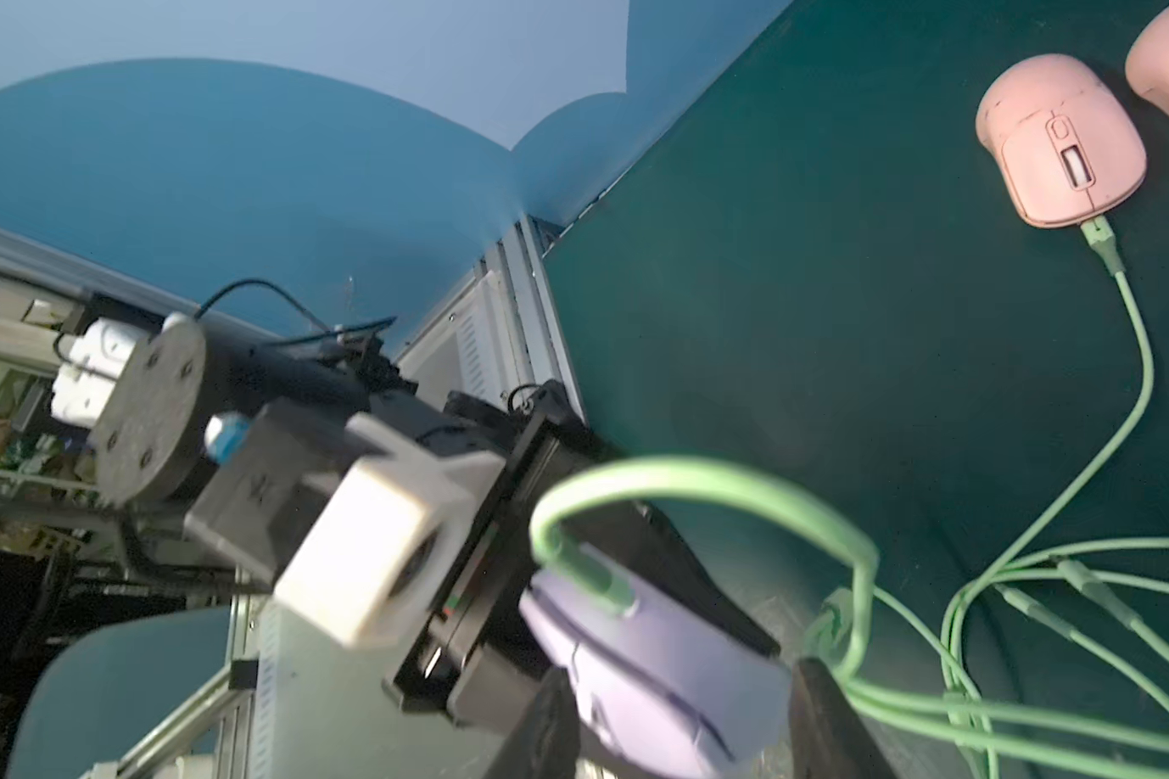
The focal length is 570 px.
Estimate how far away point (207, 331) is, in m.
0.179
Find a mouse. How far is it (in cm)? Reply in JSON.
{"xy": [1056, 131], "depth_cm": 29.9}
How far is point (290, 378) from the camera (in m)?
0.194
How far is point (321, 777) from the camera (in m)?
0.519
